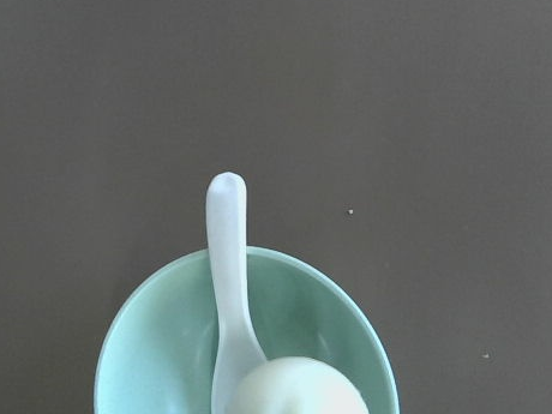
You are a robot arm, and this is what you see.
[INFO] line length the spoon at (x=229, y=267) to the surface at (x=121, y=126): 13cm
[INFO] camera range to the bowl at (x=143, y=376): 27cm
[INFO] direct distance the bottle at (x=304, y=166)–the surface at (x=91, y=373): No bottle in this image
